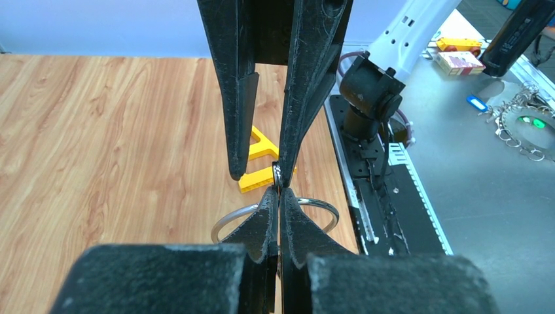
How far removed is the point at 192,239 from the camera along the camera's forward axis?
0.387 m

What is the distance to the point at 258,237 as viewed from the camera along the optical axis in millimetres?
84

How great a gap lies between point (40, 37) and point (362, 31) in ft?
2.459

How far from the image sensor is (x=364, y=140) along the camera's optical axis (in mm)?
506

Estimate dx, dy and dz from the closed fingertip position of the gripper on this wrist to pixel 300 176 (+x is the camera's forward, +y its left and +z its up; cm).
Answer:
(31.4, -3.0, -1.0)

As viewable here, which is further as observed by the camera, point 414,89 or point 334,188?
point 414,89

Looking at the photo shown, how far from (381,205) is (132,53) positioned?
66.1cm

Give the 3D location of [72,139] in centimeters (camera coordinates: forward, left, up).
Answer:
(47.0, 35.2, 3.4)

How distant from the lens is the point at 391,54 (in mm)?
388

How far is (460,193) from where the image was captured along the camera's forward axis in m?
0.466

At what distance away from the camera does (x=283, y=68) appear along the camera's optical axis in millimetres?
635

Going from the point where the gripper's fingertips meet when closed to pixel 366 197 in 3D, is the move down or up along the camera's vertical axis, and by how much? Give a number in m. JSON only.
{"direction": "down", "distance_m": 0.043}

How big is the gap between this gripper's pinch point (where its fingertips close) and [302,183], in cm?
30.9

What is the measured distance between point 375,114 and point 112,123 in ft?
1.479

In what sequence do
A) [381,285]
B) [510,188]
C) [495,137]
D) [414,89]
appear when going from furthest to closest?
[414,89], [495,137], [510,188], [381,285]

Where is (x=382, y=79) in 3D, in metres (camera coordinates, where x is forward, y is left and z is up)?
(0.395, -0.140, 0.112)

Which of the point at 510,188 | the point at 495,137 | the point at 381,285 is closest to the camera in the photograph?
the point at 381,285

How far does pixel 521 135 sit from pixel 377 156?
322mm

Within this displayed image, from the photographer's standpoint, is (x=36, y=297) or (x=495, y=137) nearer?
(x=36, y=297)

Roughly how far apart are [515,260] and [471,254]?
6.4 centimetres

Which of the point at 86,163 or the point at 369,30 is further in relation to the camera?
the point at 369,30

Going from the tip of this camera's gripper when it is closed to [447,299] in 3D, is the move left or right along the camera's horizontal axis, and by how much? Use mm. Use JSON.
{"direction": "right", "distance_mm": 20}

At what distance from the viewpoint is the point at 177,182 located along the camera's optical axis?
438 millimetres

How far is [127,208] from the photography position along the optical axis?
1.331ft

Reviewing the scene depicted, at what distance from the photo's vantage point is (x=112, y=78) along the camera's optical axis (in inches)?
22.43

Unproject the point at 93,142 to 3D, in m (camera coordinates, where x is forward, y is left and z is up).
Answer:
(0.470, 0.316, 0.028)

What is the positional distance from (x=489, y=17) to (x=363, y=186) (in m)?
2.254
